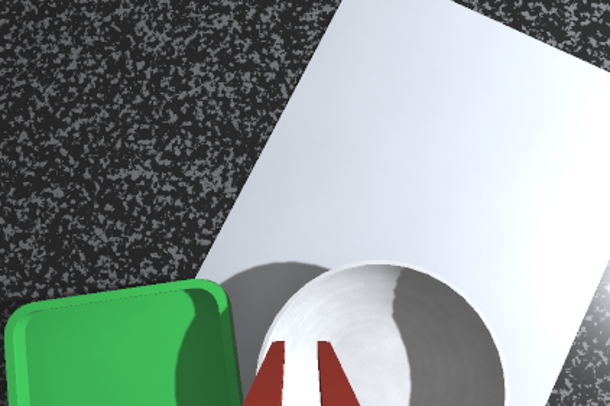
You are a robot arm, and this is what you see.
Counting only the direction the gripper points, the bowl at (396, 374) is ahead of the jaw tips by 0.189 meters.
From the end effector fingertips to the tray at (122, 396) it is 0.276 meters.
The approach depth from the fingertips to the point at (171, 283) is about 0.203 meters.
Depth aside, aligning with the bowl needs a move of 0.076 meters right and 0.133 meters down.
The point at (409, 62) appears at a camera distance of 0.382 meters.
